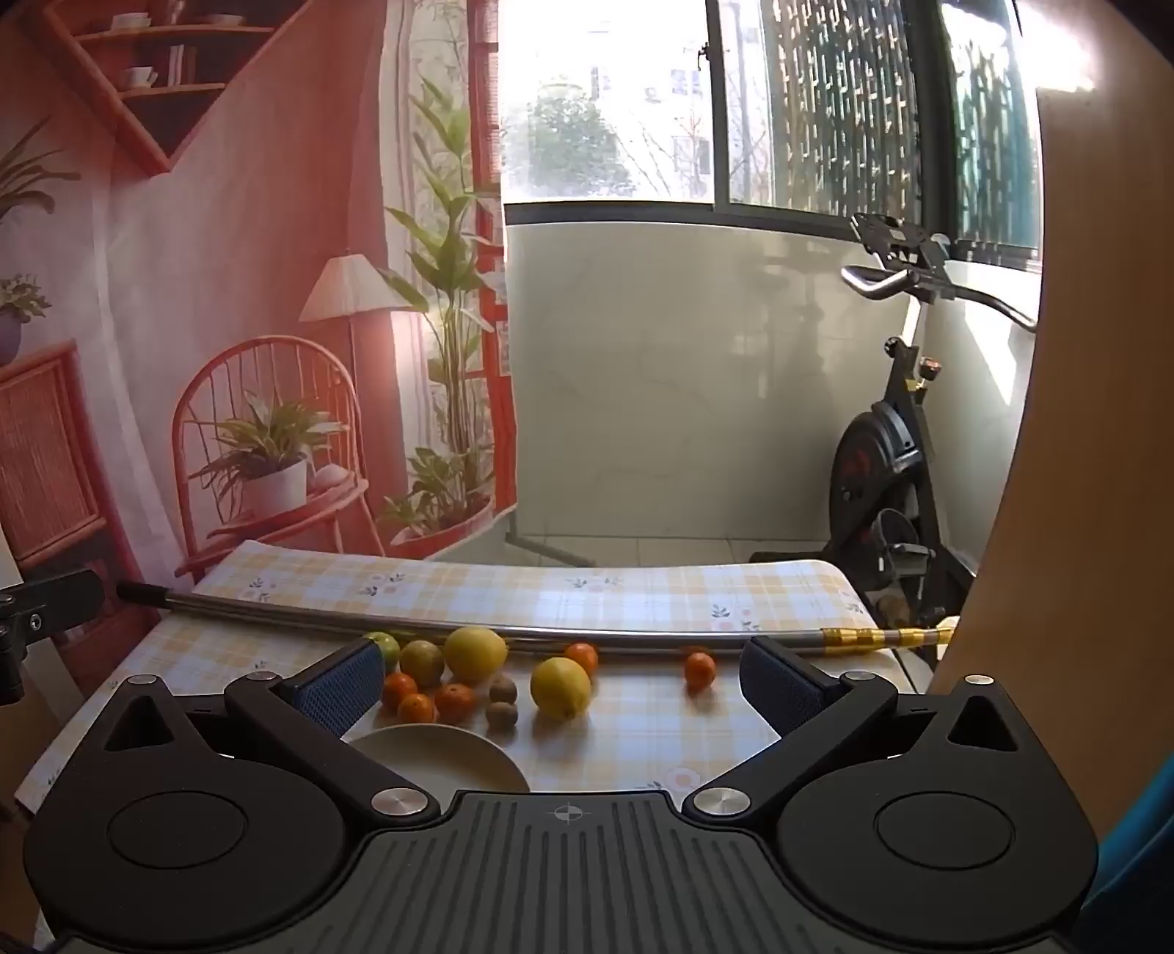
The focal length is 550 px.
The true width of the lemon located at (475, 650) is 6.1 cm.
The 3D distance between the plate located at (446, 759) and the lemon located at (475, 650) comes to 12.0 cm.
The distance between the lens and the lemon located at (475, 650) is 52.9 cm.
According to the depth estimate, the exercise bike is 85.2 cm from the camera.
